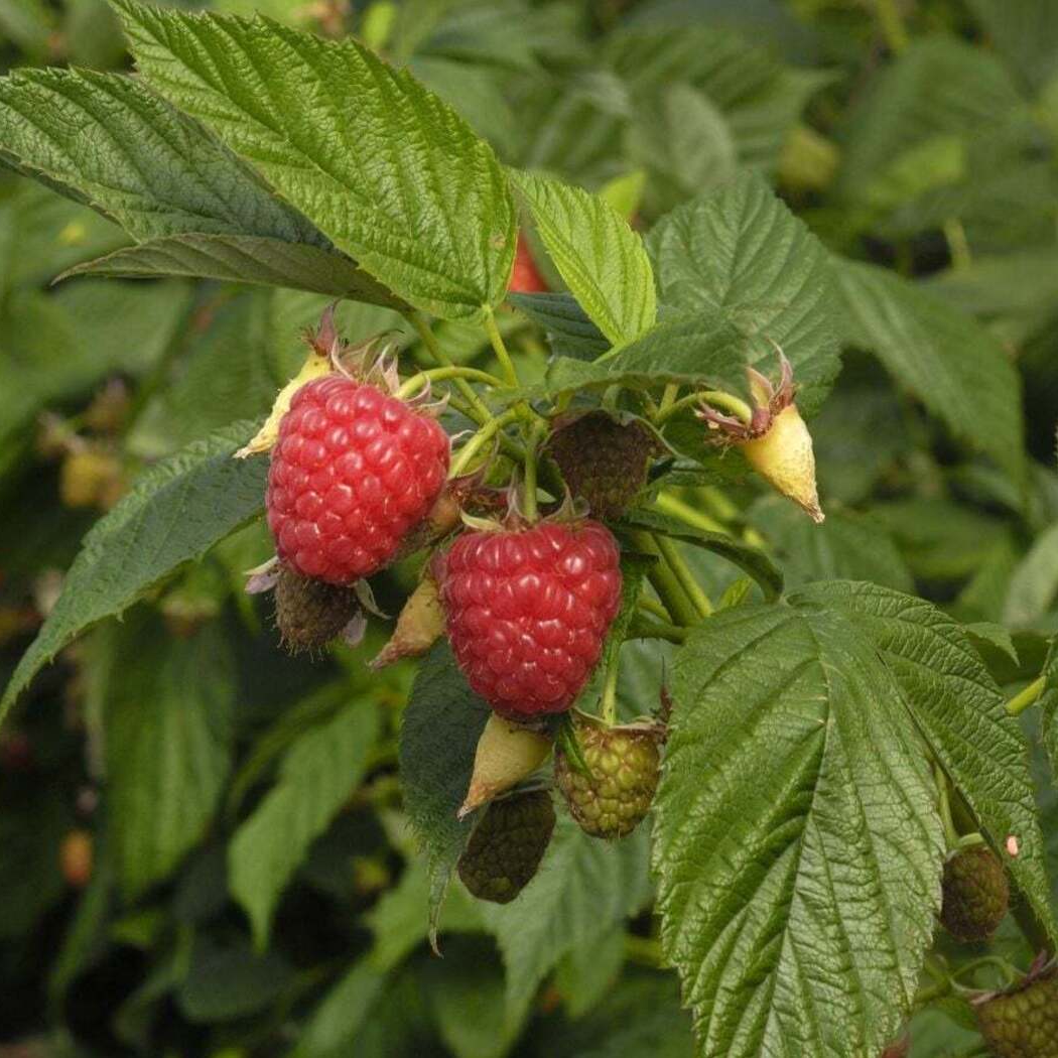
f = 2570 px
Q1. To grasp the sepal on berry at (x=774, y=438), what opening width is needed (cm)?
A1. around 0.8 centimetres

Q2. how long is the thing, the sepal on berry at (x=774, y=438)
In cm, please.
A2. around 1.9 centimetres

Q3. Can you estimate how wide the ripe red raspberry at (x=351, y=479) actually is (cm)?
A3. around 1.9 centimetres

